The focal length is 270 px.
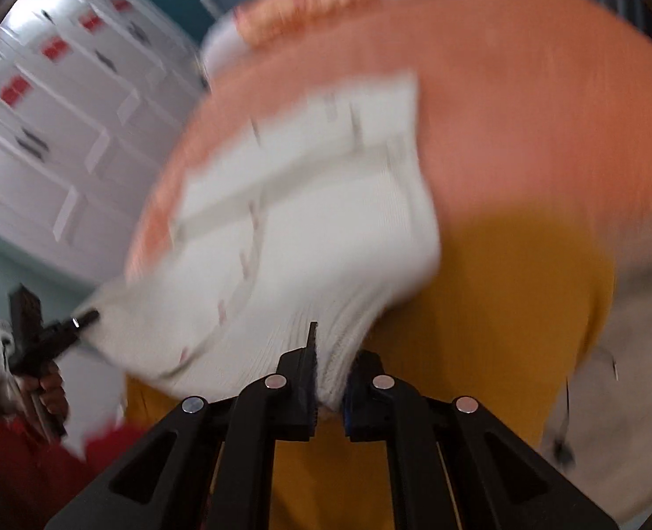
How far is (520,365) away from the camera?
0.165 m

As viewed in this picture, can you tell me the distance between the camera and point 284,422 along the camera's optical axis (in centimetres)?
6.8

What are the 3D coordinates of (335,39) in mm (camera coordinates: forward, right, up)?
(573, 24, 638)

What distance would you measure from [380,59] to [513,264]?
473 mm

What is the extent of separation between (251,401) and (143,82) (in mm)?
2064

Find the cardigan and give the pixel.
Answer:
(313,158)

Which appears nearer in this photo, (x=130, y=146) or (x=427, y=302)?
(x=427, y=302)

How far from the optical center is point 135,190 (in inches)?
47.84

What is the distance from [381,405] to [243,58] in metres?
1.400

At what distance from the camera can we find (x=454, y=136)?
10.65 inches

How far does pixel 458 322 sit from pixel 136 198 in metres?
1.616

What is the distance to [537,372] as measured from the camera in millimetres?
155

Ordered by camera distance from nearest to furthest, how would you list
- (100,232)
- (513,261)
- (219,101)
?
(513,261), (219,101), (100,232)

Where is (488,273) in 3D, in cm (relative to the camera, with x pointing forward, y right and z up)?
(20.6, 14.2, -0.8)

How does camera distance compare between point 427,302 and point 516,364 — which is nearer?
point 516,364

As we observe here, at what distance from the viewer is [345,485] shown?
7.49 inches

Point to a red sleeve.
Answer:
[18,466]

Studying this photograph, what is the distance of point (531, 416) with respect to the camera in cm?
14.4

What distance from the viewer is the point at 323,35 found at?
24.89 inches
